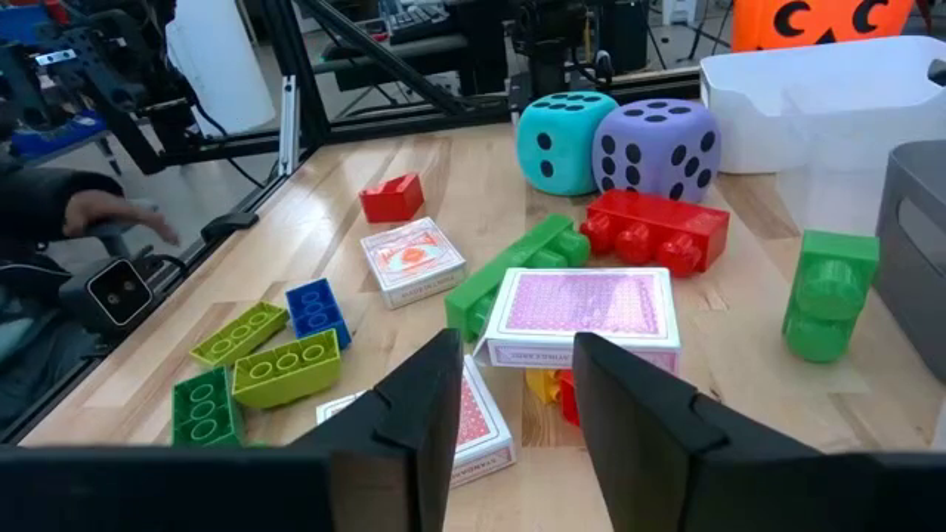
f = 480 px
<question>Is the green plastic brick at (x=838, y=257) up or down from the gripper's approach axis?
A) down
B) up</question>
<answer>A</answer>
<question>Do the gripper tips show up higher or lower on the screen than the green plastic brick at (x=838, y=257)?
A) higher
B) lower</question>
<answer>B</answer>
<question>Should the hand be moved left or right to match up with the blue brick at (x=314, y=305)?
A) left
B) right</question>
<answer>A</answer>
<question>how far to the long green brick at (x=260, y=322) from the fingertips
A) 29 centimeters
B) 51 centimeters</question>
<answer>A</answer>
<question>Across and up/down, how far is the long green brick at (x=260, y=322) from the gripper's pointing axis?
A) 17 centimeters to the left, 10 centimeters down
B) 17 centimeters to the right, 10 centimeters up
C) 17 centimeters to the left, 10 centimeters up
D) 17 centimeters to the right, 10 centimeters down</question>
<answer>A</answer>
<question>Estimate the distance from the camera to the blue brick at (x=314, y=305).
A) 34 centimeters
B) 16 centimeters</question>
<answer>A</answer>
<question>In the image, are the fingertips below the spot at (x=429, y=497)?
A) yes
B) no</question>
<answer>B</answer>
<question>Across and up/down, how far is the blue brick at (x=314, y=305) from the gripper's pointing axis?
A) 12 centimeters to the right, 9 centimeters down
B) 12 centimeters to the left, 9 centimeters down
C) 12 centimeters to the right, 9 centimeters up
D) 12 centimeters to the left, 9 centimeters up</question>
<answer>B</answer>
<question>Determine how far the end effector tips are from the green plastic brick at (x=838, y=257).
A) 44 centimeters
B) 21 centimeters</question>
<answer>B</answer>
